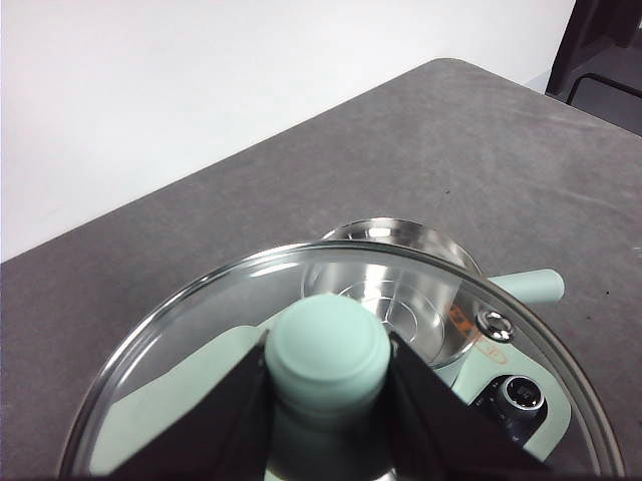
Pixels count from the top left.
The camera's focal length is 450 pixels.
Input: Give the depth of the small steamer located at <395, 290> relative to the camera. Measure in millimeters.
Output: 178 millimeters
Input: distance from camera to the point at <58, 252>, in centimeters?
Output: 58.5 centimeters
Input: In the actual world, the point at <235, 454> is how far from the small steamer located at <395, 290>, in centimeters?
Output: 11.2 centimeters
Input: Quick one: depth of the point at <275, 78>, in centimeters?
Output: 70.6 centimeters
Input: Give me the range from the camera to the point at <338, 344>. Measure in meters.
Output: 0.106 meters
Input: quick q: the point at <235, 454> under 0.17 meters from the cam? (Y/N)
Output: Y
